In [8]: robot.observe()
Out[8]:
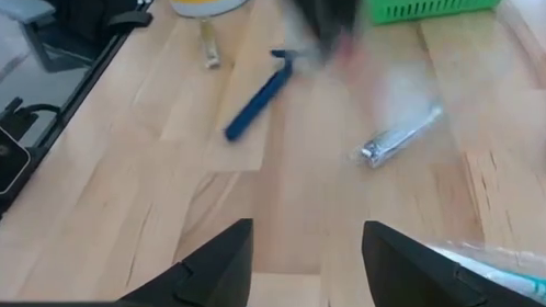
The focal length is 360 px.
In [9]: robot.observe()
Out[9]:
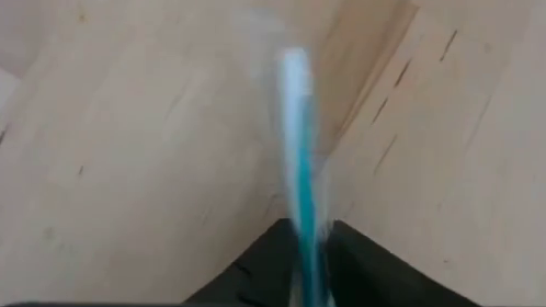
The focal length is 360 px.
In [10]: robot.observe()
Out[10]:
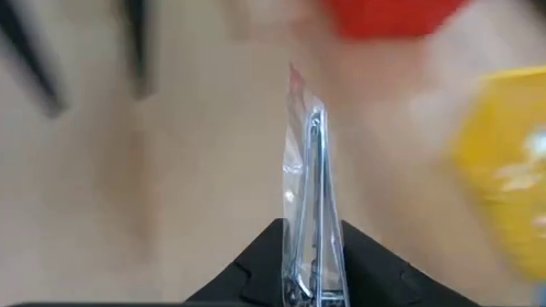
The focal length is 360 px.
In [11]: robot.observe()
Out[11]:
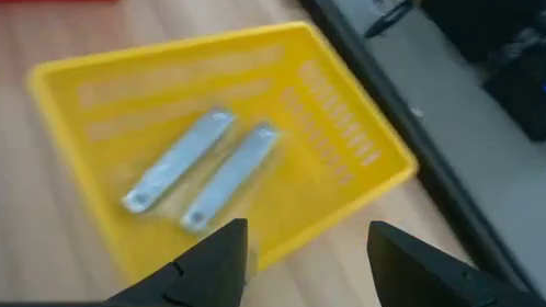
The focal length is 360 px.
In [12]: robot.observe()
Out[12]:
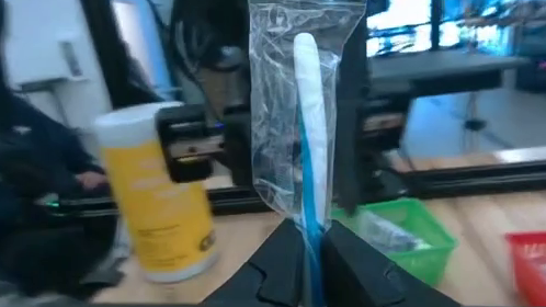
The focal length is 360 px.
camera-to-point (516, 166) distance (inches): 23
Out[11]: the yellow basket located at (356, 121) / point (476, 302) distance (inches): 6
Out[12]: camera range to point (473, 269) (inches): 15
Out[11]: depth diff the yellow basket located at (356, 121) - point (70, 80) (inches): 2
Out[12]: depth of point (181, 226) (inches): 17
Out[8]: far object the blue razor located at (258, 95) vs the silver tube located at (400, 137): blue razor
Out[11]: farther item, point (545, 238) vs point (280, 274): point (545, 238)
